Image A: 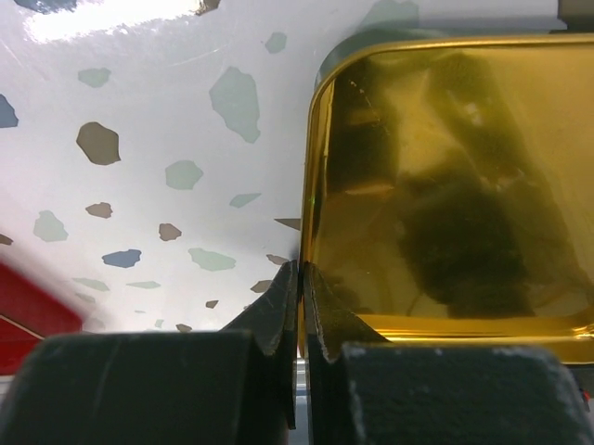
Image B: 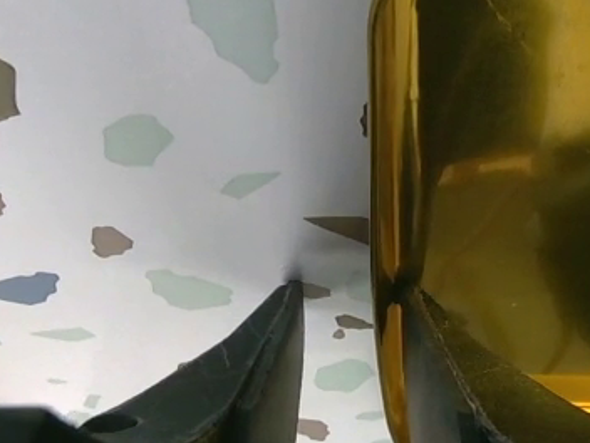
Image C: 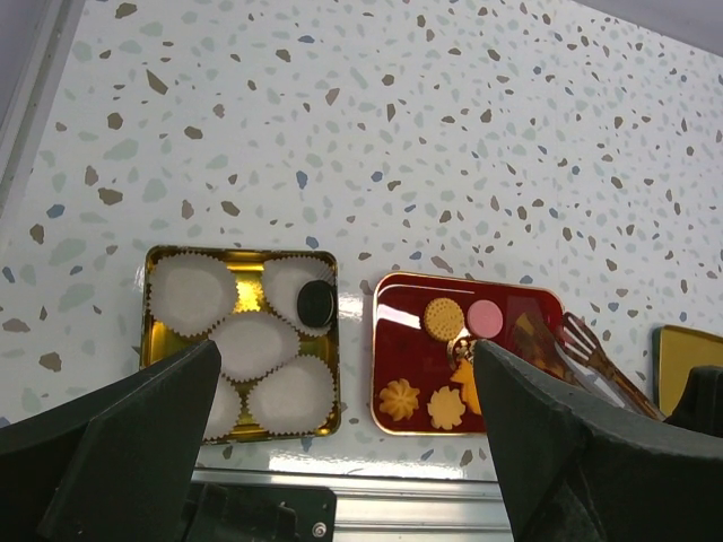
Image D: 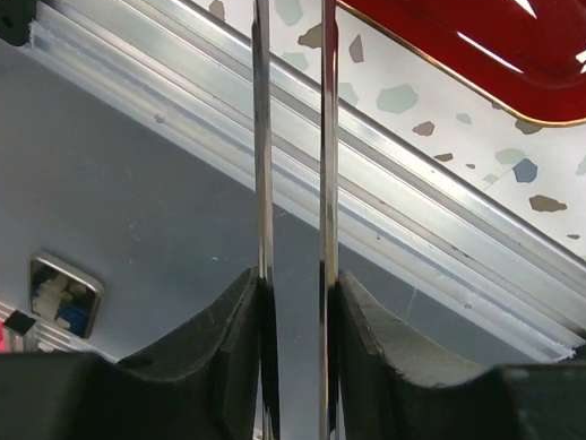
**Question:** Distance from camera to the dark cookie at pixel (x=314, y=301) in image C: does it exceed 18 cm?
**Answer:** Yes.

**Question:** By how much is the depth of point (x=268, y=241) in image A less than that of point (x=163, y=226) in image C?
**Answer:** 29.3 cm.

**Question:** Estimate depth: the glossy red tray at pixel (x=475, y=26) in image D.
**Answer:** 18.8 cm.

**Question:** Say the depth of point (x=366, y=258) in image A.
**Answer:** 14.5 cm.

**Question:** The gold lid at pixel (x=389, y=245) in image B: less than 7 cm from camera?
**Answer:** No.

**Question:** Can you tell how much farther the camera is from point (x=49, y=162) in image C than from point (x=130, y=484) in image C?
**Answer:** 32.8 cm.

